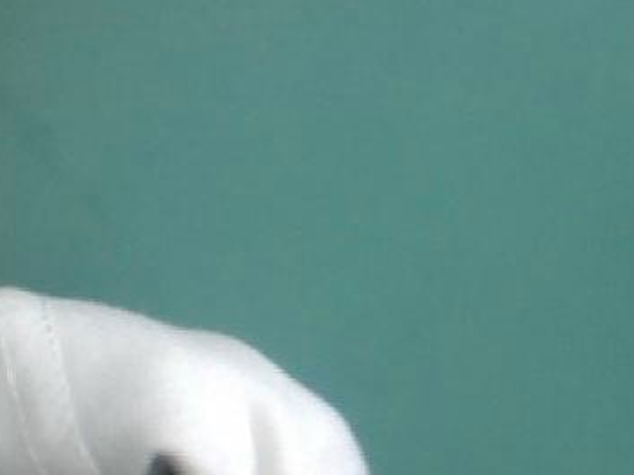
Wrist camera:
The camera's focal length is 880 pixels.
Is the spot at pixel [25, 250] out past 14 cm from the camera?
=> yes
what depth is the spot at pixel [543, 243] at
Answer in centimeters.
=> 29.1
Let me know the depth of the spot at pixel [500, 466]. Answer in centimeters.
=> 27.9
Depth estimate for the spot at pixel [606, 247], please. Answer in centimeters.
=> 29.7
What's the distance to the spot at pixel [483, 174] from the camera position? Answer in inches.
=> 11.3
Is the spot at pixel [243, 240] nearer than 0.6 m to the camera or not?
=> yes
